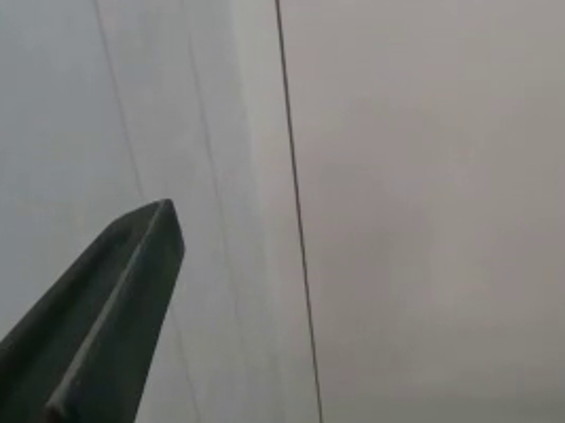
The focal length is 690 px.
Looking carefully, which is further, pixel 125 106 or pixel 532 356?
pixel 532 356

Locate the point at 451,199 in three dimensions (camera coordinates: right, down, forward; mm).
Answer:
(141, -10, 561)

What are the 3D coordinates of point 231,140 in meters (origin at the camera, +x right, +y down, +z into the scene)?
(-0.035, -0.051, 0.509)

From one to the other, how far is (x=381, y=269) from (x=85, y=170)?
35.3 cm

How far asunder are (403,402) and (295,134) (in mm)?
324

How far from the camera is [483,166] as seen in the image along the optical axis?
0.539m

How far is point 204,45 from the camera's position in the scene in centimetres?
44.9

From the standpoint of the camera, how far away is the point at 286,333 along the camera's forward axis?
669mm

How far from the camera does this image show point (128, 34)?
349mm

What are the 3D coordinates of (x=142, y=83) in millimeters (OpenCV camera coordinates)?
(-69, -65, 366)

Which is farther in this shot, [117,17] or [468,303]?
[468,303]

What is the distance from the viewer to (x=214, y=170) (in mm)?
481

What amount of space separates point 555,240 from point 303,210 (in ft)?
0.715

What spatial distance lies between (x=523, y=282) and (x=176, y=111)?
1.156ft

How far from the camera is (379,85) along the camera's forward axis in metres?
0.516

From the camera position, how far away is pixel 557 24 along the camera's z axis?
47.0cm

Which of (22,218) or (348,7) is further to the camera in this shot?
(348,7)

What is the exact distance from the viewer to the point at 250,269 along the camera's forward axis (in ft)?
1.878

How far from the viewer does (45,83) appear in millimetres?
281

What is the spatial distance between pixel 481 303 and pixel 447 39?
0.830 ft

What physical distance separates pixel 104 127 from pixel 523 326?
44.8cm

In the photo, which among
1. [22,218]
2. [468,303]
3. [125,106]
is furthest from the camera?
[468,303]

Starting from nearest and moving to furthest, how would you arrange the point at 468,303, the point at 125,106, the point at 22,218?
the point at 22,218, the point at 125,106, the point at 468,303
